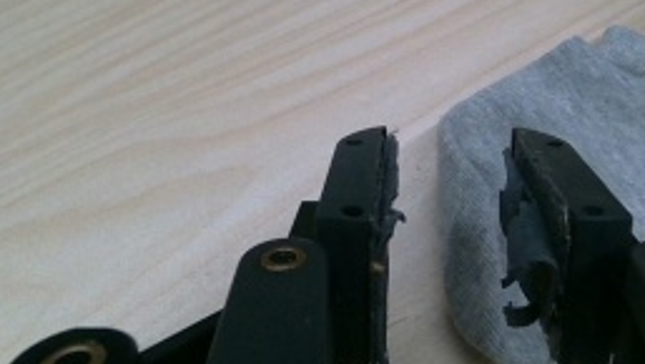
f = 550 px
What is the depth value of the spot at pixel (287, 287) in cm? Use a full sentence.
=> In camera coordinates, the spot at pixel (287, 287) has a depth of 7.0 cm.
how much further is the spot at pixel (372, 84) than the spot at pixel (618, 171) from the cam
Use cm. Use a full sentence.
=> From the camera, the spot at pixel (372, 84) is more distant than the spot at pixel (618, 171) by 3.0 cm.
Along the viewing direction, how far away is the spot at pixel (174, 131) in cm? Use a full sentence.
=> Along the camera's viewing axis, the spot at pixel (174, 131) is 17.1 cm out.
distance from camera to the spot at pixel (159, 119) in cm? Use a full sentence.
=> The spot at pixel (159, 119) has a depth from the camera of 17.4 cm.
